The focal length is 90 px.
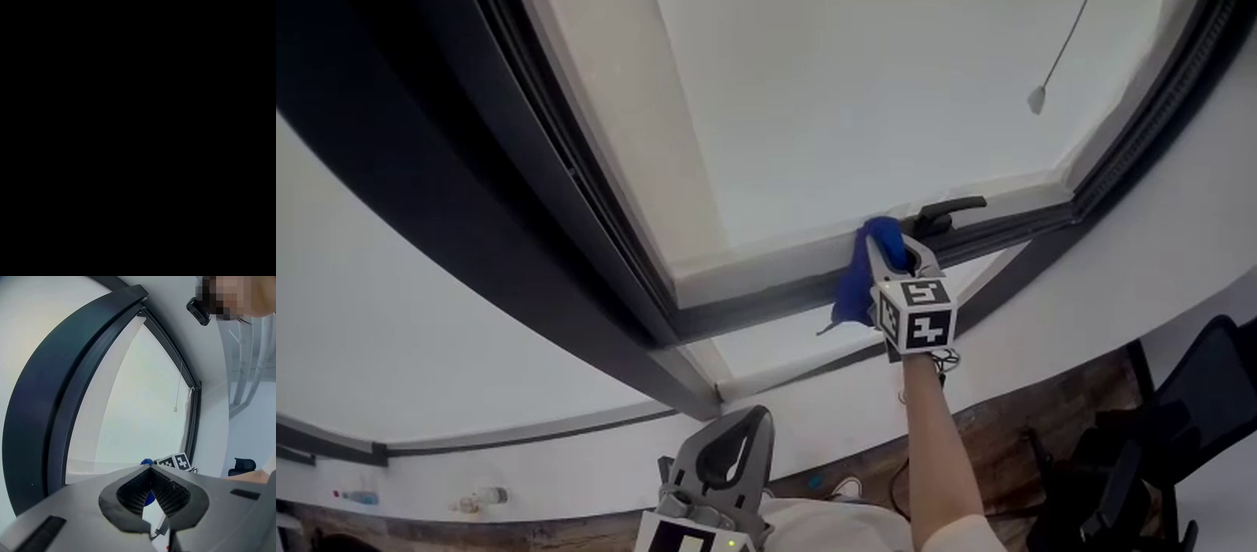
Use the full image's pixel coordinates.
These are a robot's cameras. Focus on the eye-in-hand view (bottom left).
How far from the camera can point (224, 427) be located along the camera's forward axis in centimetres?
52.3

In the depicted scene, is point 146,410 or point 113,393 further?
point 146,410

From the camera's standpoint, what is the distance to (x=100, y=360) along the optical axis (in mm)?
219

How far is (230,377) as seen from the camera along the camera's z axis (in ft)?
2.450

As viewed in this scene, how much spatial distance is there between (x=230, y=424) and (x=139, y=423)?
1746 mm

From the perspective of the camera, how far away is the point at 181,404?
26.12 inches

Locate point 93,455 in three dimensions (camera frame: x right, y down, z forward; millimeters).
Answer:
(-145, 130, 259)

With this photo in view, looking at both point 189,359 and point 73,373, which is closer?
point 73,373

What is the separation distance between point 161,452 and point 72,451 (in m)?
0.441

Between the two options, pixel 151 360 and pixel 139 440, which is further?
pixel 151 360

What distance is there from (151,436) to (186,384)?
620mm

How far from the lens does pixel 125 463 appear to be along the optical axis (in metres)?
0.335

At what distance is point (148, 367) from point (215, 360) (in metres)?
0.593

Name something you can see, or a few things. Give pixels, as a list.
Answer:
- cloth [146, 461]

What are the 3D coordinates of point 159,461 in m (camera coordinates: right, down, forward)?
(0.066, 0.152, 0.260)

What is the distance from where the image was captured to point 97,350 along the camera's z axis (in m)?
0.188

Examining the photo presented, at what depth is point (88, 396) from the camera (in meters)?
0.255

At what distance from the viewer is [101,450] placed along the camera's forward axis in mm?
278
